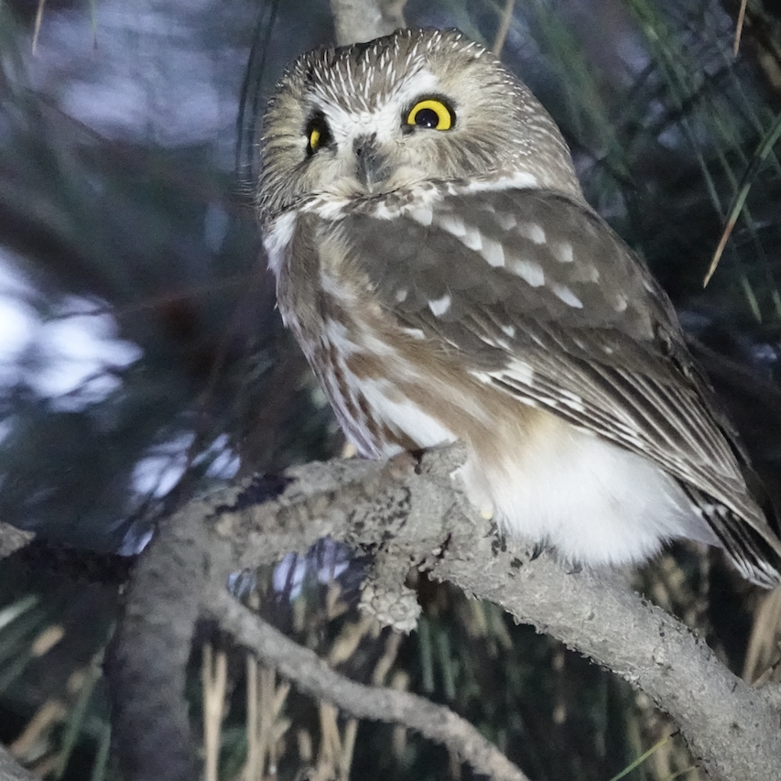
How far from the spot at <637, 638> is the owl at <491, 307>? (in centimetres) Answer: ~9.0 centimetres
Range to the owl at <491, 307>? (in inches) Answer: ~16.0 inches
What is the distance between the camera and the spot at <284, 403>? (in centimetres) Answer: ~45.2 centimetres
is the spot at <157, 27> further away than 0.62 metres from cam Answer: No
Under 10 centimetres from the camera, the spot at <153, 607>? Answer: No
